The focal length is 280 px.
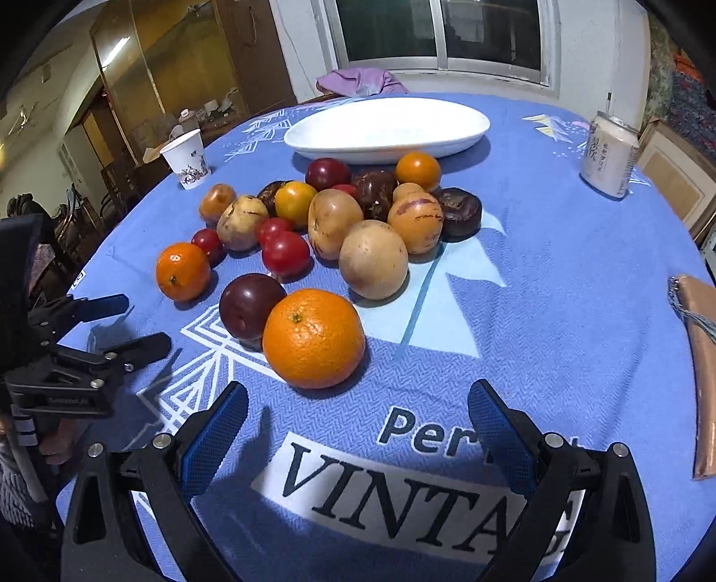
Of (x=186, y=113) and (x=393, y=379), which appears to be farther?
(x=186, y=113)

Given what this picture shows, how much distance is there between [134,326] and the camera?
185 mm

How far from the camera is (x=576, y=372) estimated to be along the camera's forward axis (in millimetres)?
110

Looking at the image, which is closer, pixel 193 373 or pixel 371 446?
pixel 371 446

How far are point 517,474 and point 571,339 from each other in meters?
0.10

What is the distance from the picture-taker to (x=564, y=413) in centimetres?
9.9

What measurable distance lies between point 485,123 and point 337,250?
0.25 meters

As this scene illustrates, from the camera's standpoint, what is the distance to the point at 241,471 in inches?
4.21

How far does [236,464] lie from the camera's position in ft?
0.36

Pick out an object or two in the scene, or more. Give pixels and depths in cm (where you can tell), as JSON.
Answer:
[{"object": "dark plum", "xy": [251, 305], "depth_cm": 13.3}, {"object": "purple cloth", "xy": [358, 81], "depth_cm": 86.7}, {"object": "paper cup", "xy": [187, 159], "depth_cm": 31.3}, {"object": "drink can", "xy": [610, 155]}, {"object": "brown pouch", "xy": [698, 358]}, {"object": "empty white oval dish", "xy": [387, 128], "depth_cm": 32.9}]

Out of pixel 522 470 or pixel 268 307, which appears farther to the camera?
pixel 268 307

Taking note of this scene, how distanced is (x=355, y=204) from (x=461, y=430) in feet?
0.46

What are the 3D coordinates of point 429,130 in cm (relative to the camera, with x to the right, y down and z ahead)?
(9.3, -23.3, 30.6)

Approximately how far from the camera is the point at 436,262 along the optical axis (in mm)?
171

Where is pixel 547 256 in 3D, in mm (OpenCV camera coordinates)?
(133, -35, 160)

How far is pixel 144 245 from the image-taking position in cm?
27.0

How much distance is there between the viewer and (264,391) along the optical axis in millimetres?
137

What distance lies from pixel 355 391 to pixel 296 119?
0.56m
